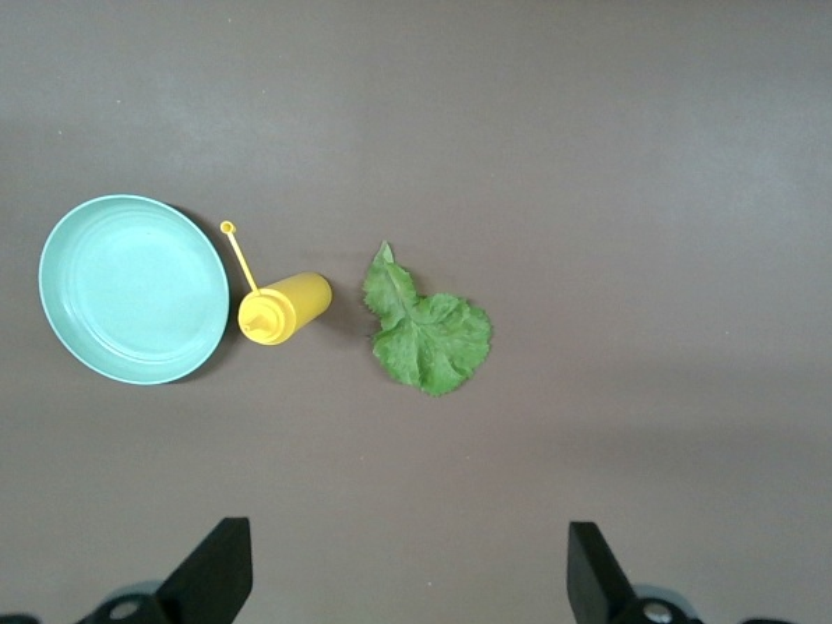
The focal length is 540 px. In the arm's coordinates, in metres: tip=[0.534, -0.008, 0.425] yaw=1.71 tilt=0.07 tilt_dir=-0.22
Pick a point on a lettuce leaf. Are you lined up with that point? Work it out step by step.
Lettuce leaf: at (426, 337)
Going straight down, the gripper lands at: (445, 324)
Gap right in the picture ≈ -0.021 m
Gap up in the picture ≈ -0.013 m
Picture right, in the arm's axes = (cos(yaw), sin(yaw)) = (cos(1.71), sin(1.71)) = (-0.139, 0.990)
Picture up, in the arm's axes = (-sin(yaw), cos(yaw)) = (-0.990, -0.139)
Move = gap right · picture right + gap up · picture up = -0.021 · (-0.139, 0.990) + (-0.013) · (-0.990, -0.139) = (0.016, -0.019) m
New position = tip + move = (0.534, -0.008) + (0.016, -0.019) = (0.550, -0.027) m
Distance to move = √(0.016² + (-0.019)²) = 0.025 m
Lined up (within 0.02 m)? 0.025 ≥ 0.02, so no
